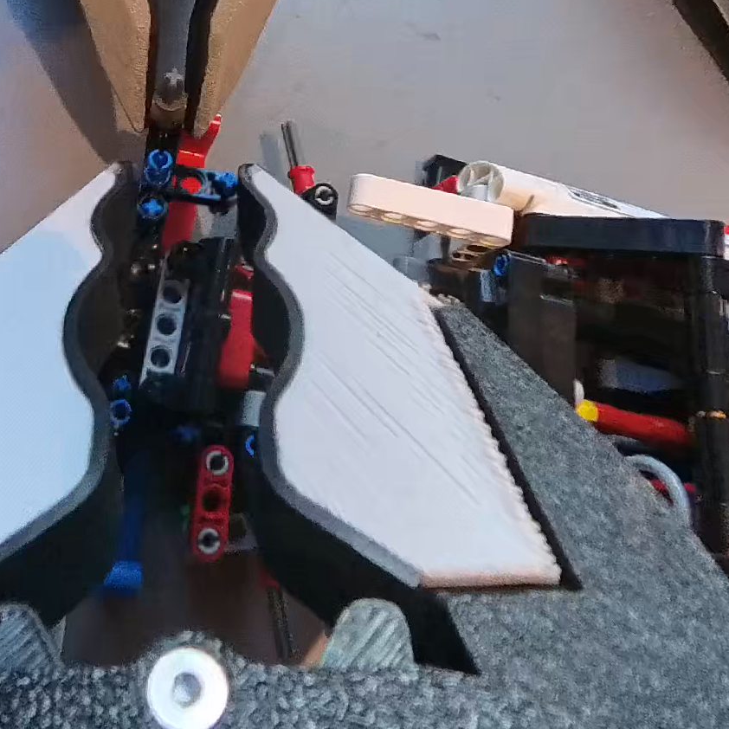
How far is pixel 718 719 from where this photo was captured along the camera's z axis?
0.222ft

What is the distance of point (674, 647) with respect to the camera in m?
0.07

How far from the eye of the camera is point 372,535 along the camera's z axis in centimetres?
7.3

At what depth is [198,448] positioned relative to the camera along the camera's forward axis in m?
0.16

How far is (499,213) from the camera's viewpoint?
17.1 centimetres

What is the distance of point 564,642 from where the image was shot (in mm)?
70

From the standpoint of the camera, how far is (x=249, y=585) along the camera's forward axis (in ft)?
0.60
